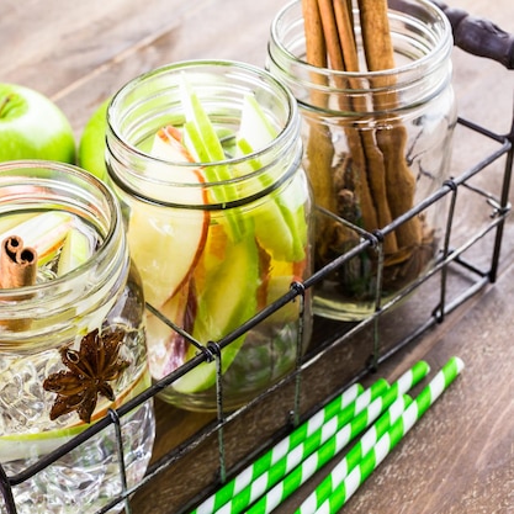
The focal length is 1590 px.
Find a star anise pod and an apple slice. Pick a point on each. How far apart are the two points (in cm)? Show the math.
Star anise pod: at (86, 374), depth: about 55.4 cm
Apple slice: at (167, 226), depth: about 58.7 cm
Difference across the image: about 6.0 cm
Depth difference = 58.7 - 55.4 = 3.3 cm
Straight-line distance = sqrt(difference across the image^2 + depth difference^2) = sqrt(6.0^2 + 3.3^2) = 6.8 cm
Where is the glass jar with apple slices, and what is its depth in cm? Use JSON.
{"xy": [215, 223], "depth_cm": 58.4}
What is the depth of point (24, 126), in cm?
74.5
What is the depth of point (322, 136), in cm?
64.0
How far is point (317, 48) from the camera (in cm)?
62.8
